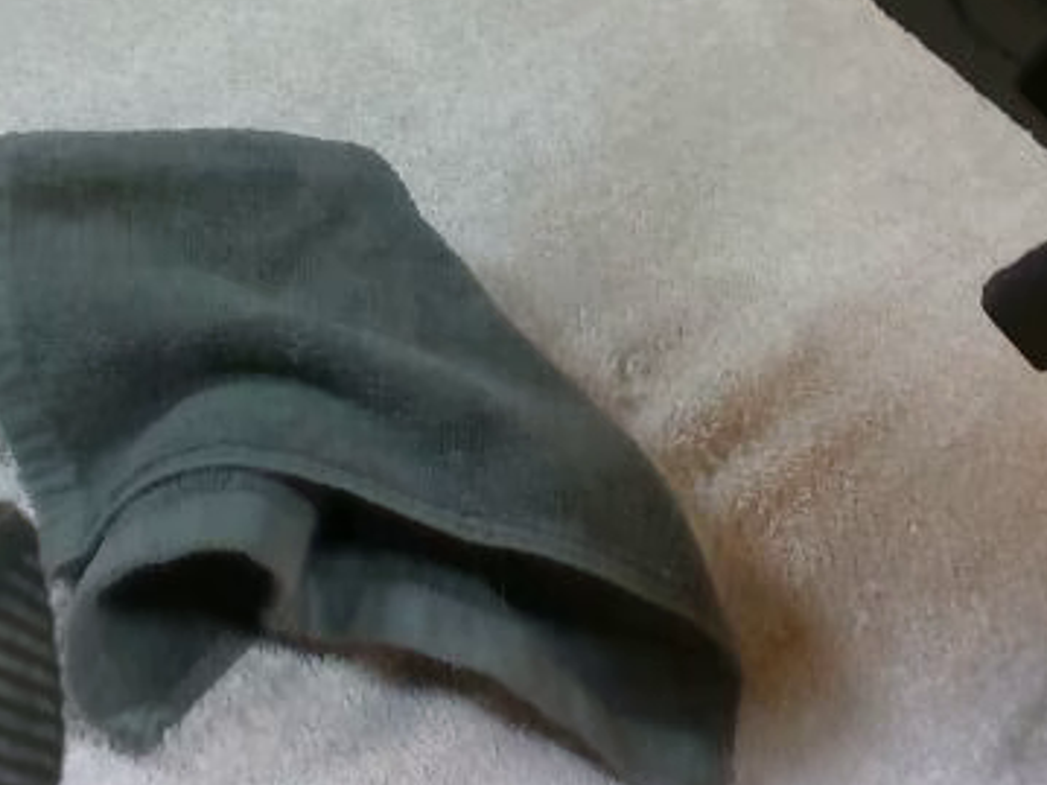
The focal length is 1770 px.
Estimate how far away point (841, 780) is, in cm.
52.4
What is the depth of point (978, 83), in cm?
121.1
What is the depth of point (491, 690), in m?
0.508
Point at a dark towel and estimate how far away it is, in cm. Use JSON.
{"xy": [281, 424], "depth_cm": 50.0}
